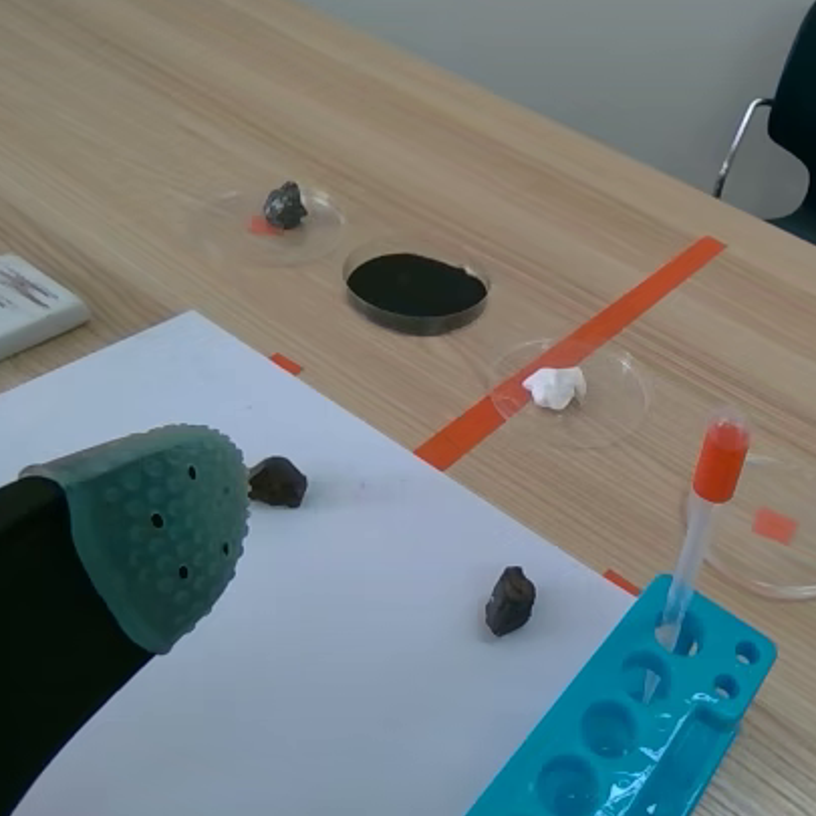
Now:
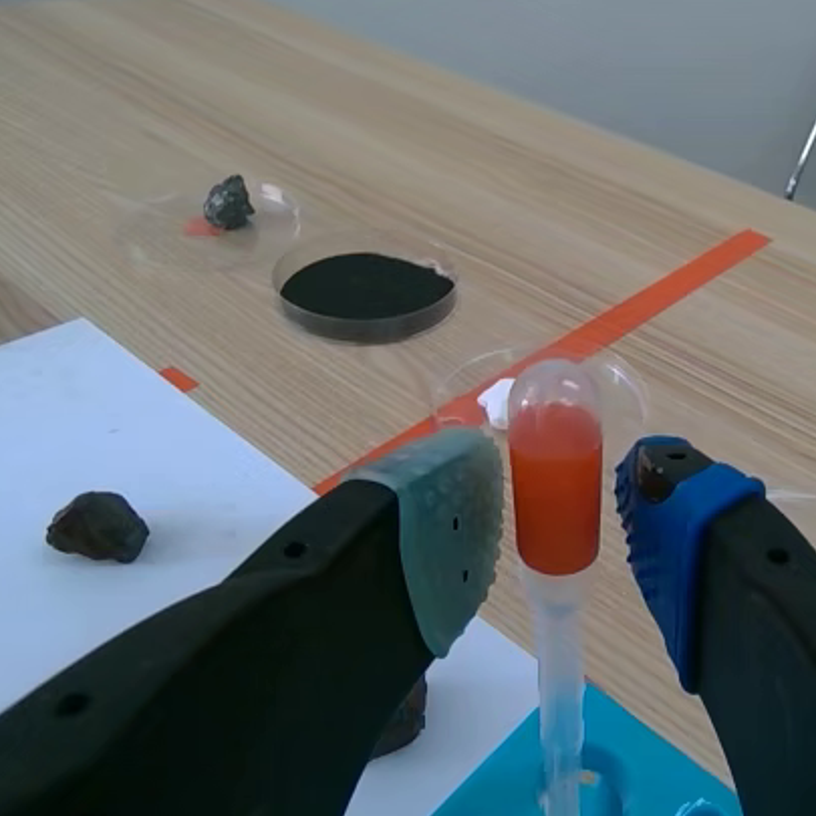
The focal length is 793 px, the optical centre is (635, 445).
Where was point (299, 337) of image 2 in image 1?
[369, 328]
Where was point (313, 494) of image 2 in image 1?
[418, 457]
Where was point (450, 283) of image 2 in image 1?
[480, 282]
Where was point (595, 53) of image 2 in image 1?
[540, 26]
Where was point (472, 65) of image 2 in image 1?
[419, 29]
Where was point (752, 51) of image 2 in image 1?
[688, 35]
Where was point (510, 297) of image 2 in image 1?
[529, 295]
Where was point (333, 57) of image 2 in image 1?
[327, 48]
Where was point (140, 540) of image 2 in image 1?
[303, 491]
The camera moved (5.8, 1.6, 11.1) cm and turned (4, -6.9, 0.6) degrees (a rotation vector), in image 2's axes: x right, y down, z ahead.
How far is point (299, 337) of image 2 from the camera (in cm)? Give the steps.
Same point in image 1: (369, 328)
Lens distortion: small
With the camera's turn undone = (369, 328) rotated by (-4, 6.9, -0.6) degrees = (472, 389)
Shift in x = 472 − 299 = 173 px
Pixels from centre = 472 − 635 = -163 px
Depth = (focal length × move right − pixels from centre × move ahead) ÷ shift = (793 × 5.8 − (-163) × 11.1) ÷ 173 = (4599.4 − (-1809.3)) ÷ 173 = 6408.7 ÷ 173 = 37.0 cm
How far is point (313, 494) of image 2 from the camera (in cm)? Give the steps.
Same point in image 1: (418, 457)
Lens distortion: small
With the camera's turn undone = (418, 457) rotated by (-4, 6.9, -0.6) degrees = (518, 513)
Shift in x = 518 − 313 = 205 px
Pixels from centre = 518 − 635 = -117 px
Depth = (focal length × move right − pixels from centre × move ahead) ÷ shift = (793 × 5.8 − (-117) × 11.1) ÷ 205 = (4599.4 − (-1298.7)) ÷ 205 = 5898.1 ÷ 205 = 28.8 cm
